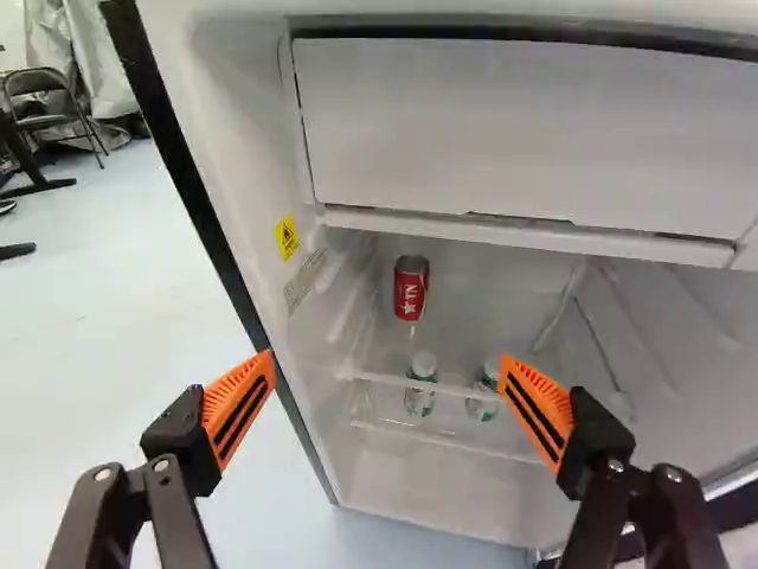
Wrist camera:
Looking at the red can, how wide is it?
About 51 millimeters.
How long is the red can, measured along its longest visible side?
About 111 millimeters.
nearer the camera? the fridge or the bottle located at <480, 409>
The fridge.
